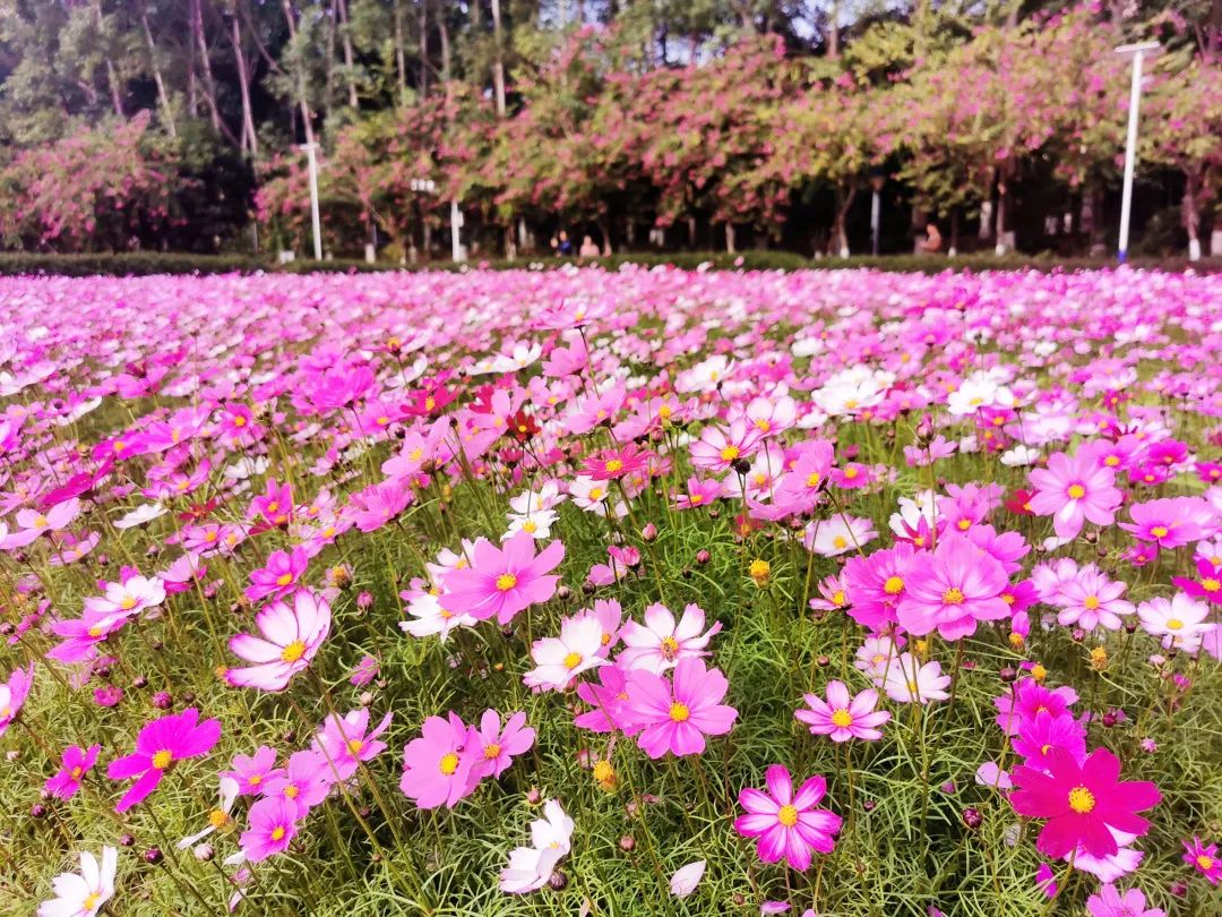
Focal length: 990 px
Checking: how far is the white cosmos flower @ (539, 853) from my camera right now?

~54.4 centimetres

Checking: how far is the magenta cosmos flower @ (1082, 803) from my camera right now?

~51.2 centimetres

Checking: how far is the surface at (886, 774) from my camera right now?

~61.1 centimetres

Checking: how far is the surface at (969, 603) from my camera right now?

~53.7 centimetres

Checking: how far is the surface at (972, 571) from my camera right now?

~53.9 centimetres

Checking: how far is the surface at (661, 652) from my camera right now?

~56.1 centimetres

